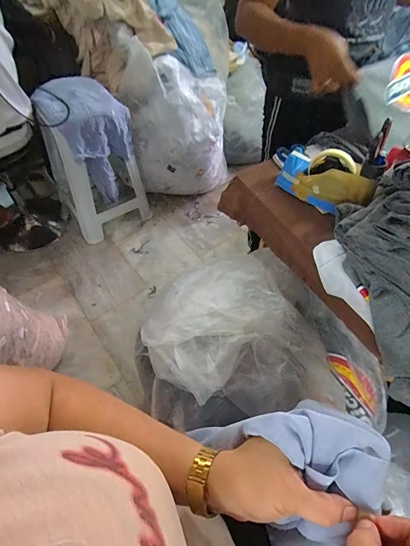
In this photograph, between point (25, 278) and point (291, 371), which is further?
point (25, 278)

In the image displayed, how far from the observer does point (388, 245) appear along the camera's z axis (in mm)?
464

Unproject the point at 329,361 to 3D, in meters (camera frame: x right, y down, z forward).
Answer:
(0.262, 0.185, 0.684)

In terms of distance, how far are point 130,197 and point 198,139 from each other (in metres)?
0.463

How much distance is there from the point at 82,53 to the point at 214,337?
1.734m

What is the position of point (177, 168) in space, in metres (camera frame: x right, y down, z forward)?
(-0.149, -0.554, 1.732)

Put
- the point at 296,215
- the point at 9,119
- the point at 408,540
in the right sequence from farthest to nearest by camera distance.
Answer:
the point at 9,119, the point at 296,215, the point at 408,540

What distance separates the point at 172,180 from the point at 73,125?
597 mm

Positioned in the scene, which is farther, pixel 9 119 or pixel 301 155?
pixel 9 119

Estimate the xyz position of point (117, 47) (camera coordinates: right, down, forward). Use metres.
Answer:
(-0.414, -1.072, 1.548)

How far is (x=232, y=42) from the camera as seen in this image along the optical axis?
219.4cm

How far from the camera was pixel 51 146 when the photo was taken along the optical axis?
1.566m

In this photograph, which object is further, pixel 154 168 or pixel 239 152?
pixel 239 152

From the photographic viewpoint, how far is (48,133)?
4.686 ft

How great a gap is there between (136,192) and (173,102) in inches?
18.06

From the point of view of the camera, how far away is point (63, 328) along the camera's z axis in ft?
4.588

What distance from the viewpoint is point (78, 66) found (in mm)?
1753

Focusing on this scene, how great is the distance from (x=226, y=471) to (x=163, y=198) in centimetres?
176.3

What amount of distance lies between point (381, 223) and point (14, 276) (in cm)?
161.9

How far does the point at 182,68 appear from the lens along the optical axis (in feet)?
5.273

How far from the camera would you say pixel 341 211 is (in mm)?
598

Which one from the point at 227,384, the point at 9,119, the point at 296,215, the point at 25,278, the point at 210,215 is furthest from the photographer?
the point at 210,215

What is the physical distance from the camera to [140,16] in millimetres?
1537
